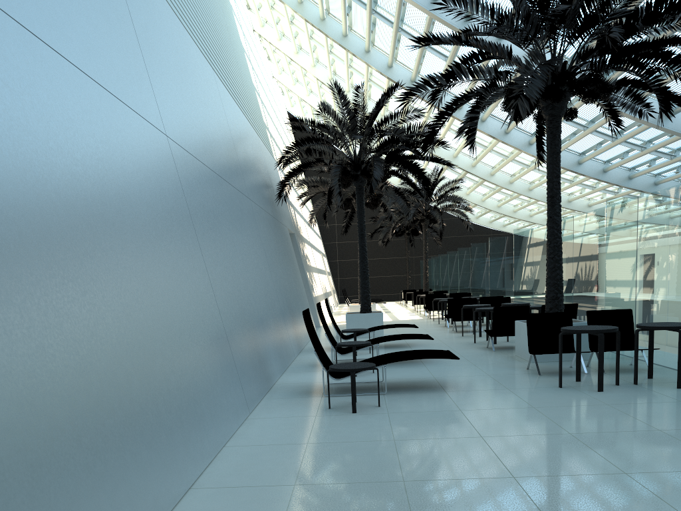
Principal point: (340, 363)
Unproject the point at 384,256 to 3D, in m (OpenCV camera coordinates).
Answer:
(3.05, -7.38, 40.02)

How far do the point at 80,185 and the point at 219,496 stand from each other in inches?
92.7

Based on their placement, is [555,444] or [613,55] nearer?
[555,444]

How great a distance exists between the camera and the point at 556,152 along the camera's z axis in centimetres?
982

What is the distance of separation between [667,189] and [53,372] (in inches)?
345

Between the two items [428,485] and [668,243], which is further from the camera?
[668,243]

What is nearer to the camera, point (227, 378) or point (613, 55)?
point (227, 378)

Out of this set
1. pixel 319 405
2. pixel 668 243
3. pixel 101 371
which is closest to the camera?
pixel 101 371

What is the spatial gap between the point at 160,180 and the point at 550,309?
23.2 feet

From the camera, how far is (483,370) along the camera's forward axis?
363 inches

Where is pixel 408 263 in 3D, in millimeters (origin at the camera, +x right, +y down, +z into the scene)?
(4341, -6384, 36921)

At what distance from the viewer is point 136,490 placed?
3.55m

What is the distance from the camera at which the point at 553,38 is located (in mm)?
8962

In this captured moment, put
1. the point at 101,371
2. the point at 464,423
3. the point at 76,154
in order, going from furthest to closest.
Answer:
the point at 464,423, the point at 76,154, the point at 101,371

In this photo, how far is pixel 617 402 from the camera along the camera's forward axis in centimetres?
658

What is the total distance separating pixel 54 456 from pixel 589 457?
3.91 metres

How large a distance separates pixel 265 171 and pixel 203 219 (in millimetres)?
9144

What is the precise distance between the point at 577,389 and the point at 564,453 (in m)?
2.86

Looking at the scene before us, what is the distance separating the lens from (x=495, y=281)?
1801 cm

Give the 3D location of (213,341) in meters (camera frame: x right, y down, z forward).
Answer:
(-1.34, -0.23, 6.15)

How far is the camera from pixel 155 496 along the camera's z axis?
12.4 ft

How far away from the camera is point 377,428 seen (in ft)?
19.6

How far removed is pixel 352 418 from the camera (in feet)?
21.1
